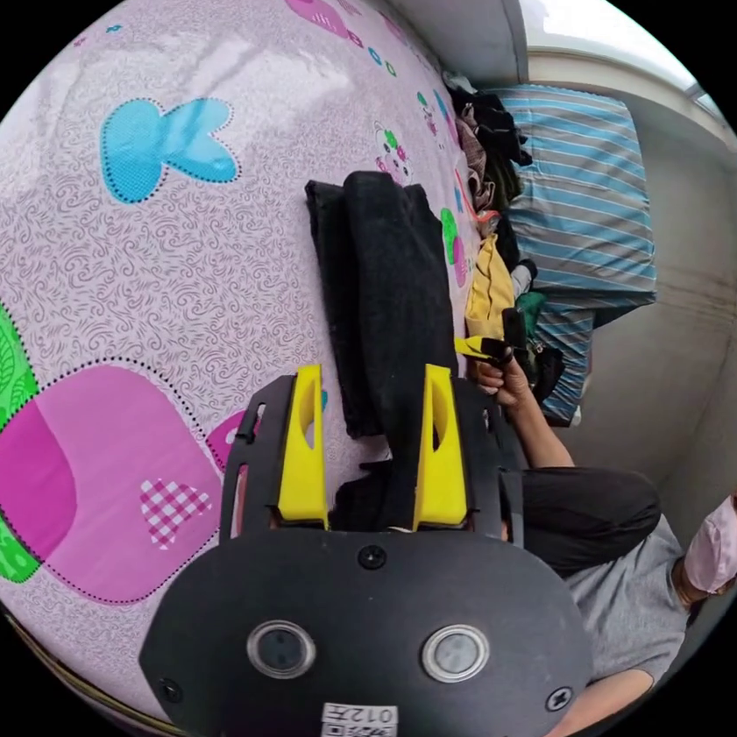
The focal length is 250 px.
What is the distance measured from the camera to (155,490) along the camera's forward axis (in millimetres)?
99

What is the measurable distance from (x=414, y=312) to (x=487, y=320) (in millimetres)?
584

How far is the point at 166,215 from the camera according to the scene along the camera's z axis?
9.5 cm

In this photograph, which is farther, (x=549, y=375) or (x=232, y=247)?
(x=549, y=375)

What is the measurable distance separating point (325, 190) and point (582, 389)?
80.39 inches

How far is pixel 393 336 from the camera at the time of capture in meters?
0.203

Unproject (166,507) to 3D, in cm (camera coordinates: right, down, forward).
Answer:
(-11.9, 8.3, 10.3)

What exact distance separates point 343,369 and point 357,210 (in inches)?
5.11

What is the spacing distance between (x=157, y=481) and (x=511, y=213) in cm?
161.8

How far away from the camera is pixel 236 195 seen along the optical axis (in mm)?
128

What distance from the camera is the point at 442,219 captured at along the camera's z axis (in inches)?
18.88

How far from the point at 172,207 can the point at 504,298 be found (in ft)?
3.148

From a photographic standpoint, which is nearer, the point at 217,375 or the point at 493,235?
the point at 217,375

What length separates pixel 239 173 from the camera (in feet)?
0.413

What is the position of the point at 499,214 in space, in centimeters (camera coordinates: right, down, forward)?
(58.3, -68.1, 88.1)

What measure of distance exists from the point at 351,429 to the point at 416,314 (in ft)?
0.431

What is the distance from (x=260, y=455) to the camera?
0.249 feet

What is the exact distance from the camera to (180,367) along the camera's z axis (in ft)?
0.377

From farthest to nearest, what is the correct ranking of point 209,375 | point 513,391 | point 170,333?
point 513,391 → point 209,375 → point 170,333

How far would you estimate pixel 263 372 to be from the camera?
162 millimetres

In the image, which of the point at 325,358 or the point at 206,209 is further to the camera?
the point at 325,358

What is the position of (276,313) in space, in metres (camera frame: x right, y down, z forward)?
(-0.066, -0.040, 0.168)

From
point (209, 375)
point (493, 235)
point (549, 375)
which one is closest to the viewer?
point (209, 375)
